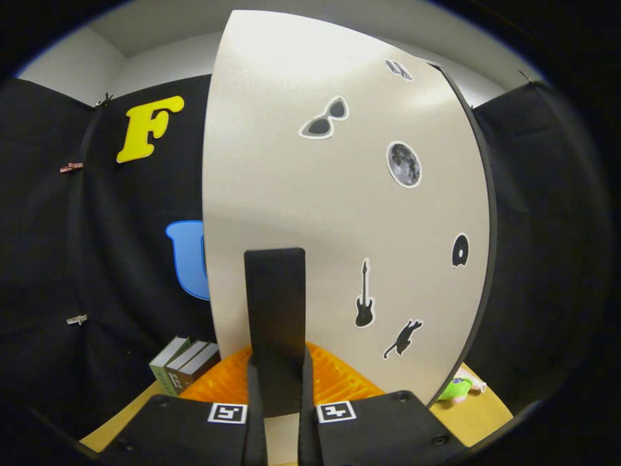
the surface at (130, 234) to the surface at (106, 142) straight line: 45 cm
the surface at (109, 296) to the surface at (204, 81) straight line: 104 cm
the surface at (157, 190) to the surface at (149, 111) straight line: 38 cm
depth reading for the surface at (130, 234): 62 cm
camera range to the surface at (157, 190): 62 cm
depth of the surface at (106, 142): 56 cm
